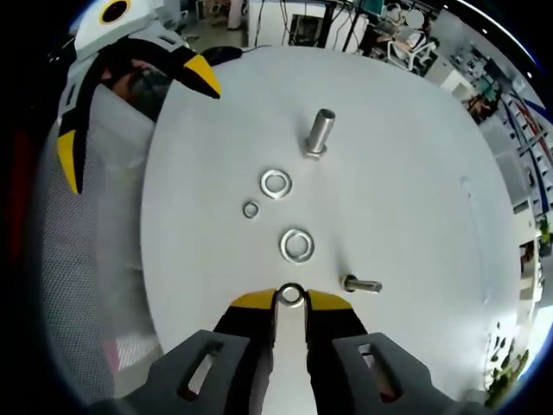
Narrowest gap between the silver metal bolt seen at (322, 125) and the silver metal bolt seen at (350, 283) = 5.3 inches
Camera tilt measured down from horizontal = 71 deg
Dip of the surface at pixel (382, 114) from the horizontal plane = 0 deg
